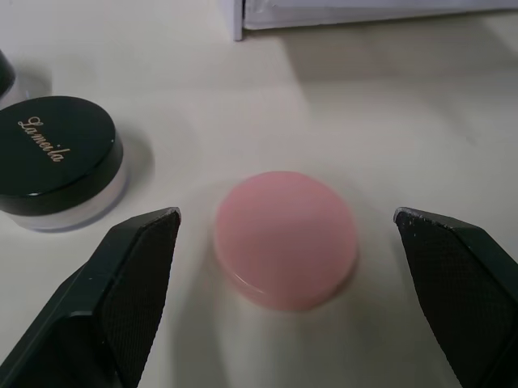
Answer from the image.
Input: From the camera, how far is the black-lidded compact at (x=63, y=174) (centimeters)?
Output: 11.3 cm
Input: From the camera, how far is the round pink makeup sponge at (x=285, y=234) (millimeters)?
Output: 115 mm
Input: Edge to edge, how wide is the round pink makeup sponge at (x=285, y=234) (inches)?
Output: 2.0 in
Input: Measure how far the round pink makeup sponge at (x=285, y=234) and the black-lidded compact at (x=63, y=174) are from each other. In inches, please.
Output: 3.3 in
